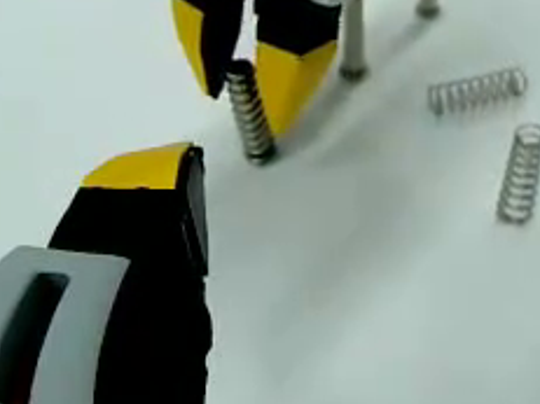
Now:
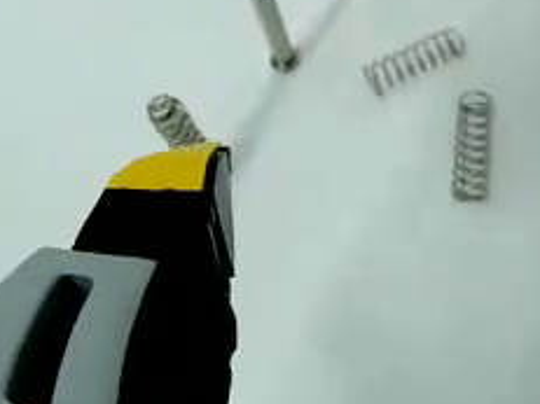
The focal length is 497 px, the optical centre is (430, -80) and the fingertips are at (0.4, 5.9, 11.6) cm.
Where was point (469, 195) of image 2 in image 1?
[513, 218]
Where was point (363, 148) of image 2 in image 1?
[417, 163]
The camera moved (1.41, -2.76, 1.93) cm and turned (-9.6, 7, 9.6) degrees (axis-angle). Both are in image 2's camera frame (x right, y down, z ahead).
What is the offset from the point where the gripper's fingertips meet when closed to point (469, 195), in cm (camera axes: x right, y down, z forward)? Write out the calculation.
Match in image 1: (513, 218)
Lens distortion: significant, but it mostly cancels in the depth
Corrected for the turn = (513, 218) rotated by (9.6, -7, -9.6) degrees = (485, 100)
Parallax in y = 100 - 195 = -95 px
Pixels from centre = 100 - (-80) = 180 px
Depth = (focal length · move down - pixels from centre · move ahead) / parallax = (497 · (-2.76) - 180 · 1.93) / (-95) = (-1371.72 - 347.4) / (-95) = -1719.12 / (-95) = 18.1 cm
Right of the camera ≈ 1.6 cm
Down from the camera ≈ 11.3 cm
From the fingertips = (right, down, depth) - fingertips = (1.6, 11.3, 18.1) - (0.4, 5.9, 11.6) = (1.2, 5.4, 6.5) cm
Is that point where the fingertips would close? no
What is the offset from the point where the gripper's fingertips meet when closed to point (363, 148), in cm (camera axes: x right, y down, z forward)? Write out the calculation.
Match in image 1: (417, 163)
Lens distortion: significant, but it mostly cancels in the depth
Corrected for the turn = (417, 163) rotated by (9.6, -7, -9.6) degrees = (391, 72)
Parallax in y = 72 - 148 = -76 px
Pixels from centre = 72 - (-80) = 152 px
Depth = (focal length · move down - pixels from centre · move ahead) / parallax = (497 · (-2.76) - 152 · 1.93) / (-76) = (-1371.72 - 293.36) / (-76) = -1665.08 / (-76) = 21.9 cm
Right of the camera ≈ -3.2 cm
Down from the camera ≈ 10.9 cm
From the fingertips = (right, down, depth) - fingertips = (-3.2, 10.9, 21.9) - (0.4, 5.9, 11.6) = (-3.6, 5.0, 10.3) cm
Is that point where the fingertips would close? no
